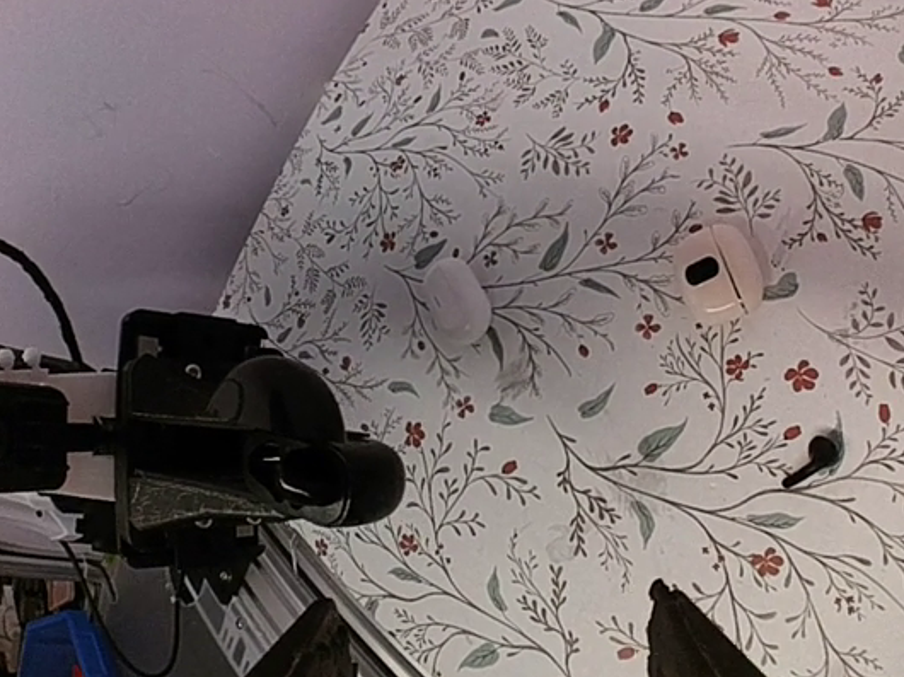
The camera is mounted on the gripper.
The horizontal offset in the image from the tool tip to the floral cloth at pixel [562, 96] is 5.4 cm right.
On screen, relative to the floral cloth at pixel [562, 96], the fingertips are lower.
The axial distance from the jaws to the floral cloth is 38.0 cm.
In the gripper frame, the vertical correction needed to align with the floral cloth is 6.9 cm up.
